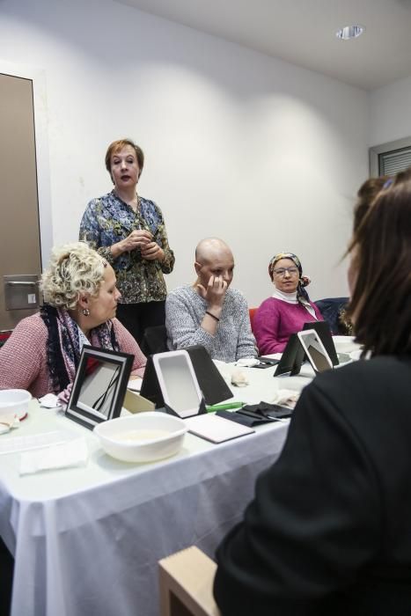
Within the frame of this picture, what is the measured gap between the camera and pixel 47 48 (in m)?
2.74

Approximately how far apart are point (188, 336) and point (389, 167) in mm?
3662

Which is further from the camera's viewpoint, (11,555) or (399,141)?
(399,141)

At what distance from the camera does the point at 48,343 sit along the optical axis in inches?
60.3

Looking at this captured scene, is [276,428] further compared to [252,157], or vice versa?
[252,157]

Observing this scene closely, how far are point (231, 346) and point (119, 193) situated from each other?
1.05m

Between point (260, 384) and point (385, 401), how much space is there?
3.61 ft

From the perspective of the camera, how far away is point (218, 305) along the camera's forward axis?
225 cm

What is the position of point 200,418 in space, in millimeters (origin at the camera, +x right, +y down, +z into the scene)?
(-13, 280, 1173)

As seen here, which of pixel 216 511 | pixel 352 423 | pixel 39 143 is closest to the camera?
pixel 352 423

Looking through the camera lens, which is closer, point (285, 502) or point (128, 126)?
point (285, 502)

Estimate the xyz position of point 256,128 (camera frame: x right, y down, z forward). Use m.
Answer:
(0.42, -1.49, 3.84)

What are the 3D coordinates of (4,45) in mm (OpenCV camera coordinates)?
(-1125, -1473, 2598)

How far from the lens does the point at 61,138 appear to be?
282cm

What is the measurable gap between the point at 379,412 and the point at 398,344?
109 mm

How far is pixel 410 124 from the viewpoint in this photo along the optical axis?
443 cm

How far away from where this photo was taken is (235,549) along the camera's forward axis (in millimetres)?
564

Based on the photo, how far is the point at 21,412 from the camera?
1197mm

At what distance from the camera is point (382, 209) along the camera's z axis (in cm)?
58

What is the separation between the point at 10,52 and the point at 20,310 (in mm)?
1457

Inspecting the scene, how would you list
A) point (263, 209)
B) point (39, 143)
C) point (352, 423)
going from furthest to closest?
point (263, 209) > point (39, 143) > point (352, 423)

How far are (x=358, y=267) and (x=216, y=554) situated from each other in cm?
42

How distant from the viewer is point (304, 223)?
4297 millimetres
